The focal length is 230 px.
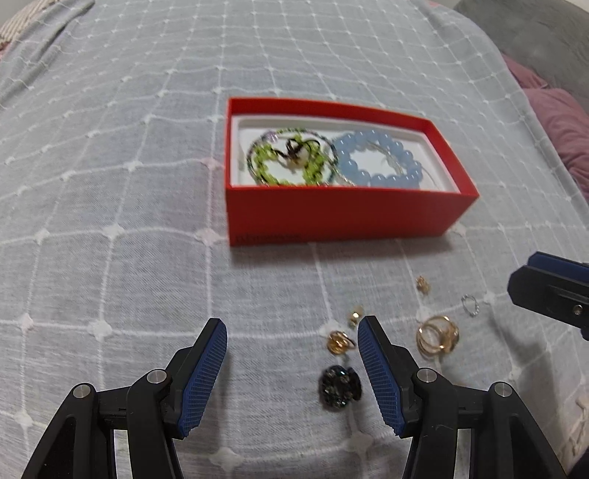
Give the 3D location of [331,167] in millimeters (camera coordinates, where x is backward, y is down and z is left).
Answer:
(-176, -53, -25)

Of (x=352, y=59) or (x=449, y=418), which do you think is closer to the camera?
(x=449, y=418)

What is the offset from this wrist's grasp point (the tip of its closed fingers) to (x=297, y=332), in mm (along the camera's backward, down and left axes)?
(-22, 15, -2)

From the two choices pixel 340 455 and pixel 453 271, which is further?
pixel 453 271

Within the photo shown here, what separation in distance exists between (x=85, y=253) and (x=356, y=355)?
19.5 centimetres

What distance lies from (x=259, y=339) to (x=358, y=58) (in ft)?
1.803

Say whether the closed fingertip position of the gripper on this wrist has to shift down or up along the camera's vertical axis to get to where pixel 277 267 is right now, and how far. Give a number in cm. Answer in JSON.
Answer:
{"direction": "up", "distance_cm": 2.2}

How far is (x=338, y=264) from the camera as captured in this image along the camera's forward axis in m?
0.184

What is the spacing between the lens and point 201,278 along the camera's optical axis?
0.160 meters

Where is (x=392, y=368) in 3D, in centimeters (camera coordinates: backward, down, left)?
(-8.0, 4.1, -3.3)

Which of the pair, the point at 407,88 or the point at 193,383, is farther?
the point at 407,88

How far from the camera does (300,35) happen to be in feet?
1.518

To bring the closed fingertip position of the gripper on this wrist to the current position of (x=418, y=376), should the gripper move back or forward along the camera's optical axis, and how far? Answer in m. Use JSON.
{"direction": "back", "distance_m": 0.057}

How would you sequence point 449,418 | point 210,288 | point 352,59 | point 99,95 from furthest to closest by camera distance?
point 352,59 → point 99,95 → point 210,288 → point 449,418

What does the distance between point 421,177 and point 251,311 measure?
157 millimetres

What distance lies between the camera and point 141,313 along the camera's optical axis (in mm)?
140

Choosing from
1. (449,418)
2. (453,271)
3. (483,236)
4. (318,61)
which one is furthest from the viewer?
(318,61)

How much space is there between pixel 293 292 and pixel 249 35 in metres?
0.545

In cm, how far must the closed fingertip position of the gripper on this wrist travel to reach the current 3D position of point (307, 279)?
4.6

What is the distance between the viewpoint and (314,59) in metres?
0.393

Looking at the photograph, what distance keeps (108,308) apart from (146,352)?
3.9cm

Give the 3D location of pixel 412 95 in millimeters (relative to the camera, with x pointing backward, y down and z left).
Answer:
(-379, -259, -202)

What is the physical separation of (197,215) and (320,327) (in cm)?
11.3

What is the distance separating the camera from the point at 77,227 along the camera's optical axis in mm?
159

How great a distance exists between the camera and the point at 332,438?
12.0 cm

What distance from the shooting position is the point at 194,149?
218 mm

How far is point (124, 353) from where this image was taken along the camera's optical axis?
125mm
